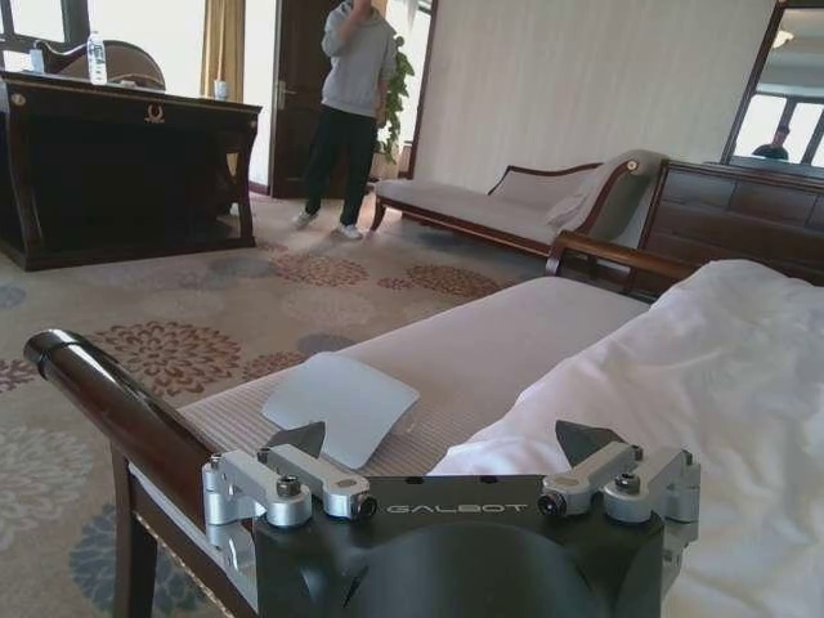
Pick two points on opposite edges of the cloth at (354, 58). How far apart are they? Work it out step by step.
True size ≈ 42.4 cm
Opposite edges: (331, 58), (395, 58)
Size in the image = 395 − 331 = 64 px
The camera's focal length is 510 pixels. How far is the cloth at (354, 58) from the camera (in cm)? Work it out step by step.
Distance = focal length × true size ÷ size in the image = 510 × 42.4 ÷ 64 = 337.9 cm
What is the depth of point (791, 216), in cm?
256.9
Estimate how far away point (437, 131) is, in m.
4.195
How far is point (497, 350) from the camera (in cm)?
108.9
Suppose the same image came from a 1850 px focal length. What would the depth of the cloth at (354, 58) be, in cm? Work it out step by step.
Distance = focal length × true size ÷ size in the image = 1850 × 42.4 ÷ 64 = 1225.6 cm
